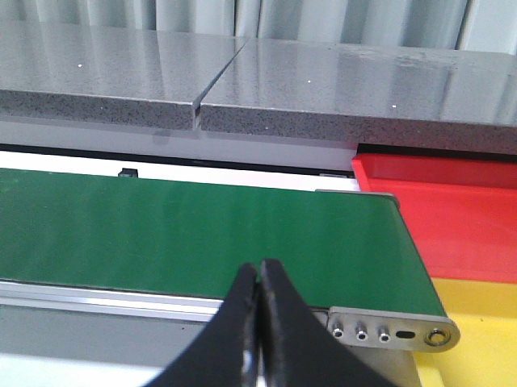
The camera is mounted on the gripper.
[request] to point at the yellow tray near (481,308) how must the gripper move in left right and up down
I need it in millimetres. Just the number. Use signs: + is right and up.
[reply] 187, -147
[request] tcp to the yellow tray near (481,308) along the approach axis, how far
I need it in millimetres. Just the number.
[reply] 185
